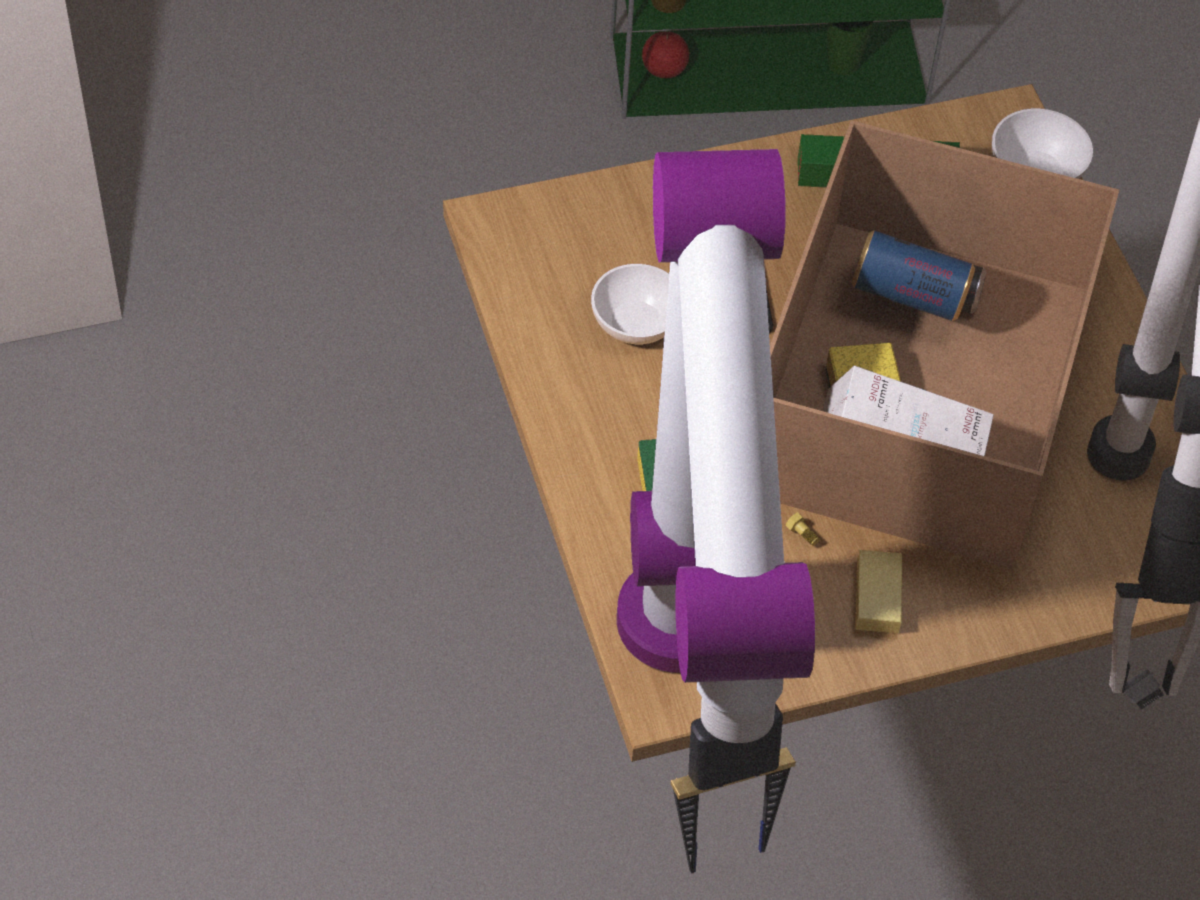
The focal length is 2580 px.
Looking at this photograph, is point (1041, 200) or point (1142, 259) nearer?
point (1041, 200)

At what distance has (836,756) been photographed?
3.64m

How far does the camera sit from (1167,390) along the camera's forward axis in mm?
2646

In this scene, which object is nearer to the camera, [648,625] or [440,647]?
[648,625]

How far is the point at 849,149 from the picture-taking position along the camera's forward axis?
2.86m

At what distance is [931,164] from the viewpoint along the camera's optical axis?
9.312 feet

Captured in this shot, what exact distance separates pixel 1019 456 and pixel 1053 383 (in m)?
0.11

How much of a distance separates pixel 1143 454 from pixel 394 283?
165.9 cm

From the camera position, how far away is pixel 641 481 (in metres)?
2.74

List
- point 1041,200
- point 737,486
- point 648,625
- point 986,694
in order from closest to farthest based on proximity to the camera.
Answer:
1. point 737,486
2. point 648,625
3. point 1041,200
4. point 986,694

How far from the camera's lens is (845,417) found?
2.64m

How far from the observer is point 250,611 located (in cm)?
374.4

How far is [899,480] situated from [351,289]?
5.402 ft

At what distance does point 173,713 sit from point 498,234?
105.4 centimetres

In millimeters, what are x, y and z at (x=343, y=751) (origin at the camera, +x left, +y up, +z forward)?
(359, -422, 3616)

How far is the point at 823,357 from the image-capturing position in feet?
9.34

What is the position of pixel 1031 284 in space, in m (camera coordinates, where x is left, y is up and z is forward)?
(-0.488, 0.187, 2.921)
